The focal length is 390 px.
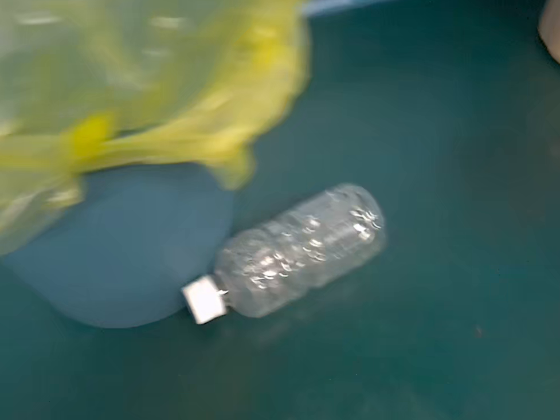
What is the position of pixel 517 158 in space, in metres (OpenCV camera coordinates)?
(0.230, -0.042, 0.448)

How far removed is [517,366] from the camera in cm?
31.8

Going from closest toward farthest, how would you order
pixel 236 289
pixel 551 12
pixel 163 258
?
pixel 163 258
pixel 236 289
pixel 551 12

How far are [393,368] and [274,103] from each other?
233 millimetres

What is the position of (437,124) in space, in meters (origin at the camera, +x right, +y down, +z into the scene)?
(0.161, -0.080, 0.468)

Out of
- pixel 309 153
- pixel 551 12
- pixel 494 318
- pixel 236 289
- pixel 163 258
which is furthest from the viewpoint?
pixel 551 12

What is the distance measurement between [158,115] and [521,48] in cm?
54.9

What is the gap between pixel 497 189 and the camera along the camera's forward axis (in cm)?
42.1

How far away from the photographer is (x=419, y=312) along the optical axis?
0.335m

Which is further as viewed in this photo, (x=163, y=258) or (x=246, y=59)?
(x=163, y=258)

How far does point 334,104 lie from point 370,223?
0.204 meters

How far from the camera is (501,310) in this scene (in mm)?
345

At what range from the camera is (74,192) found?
13.3 cm

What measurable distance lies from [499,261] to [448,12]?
35.2 cm

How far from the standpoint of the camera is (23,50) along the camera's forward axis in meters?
0.097

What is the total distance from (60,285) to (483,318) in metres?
0.327

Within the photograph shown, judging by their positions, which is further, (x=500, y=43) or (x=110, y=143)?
(x=500, y=43)

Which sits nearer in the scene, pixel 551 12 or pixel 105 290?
pixel 105 290

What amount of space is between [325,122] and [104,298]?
30.3cm

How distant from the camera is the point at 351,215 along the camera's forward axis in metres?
0.308

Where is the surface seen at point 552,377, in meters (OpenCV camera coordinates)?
(0.199, 0.119, 0.317)

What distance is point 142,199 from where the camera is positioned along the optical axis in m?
0.188

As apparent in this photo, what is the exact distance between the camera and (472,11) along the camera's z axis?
0.595 metres
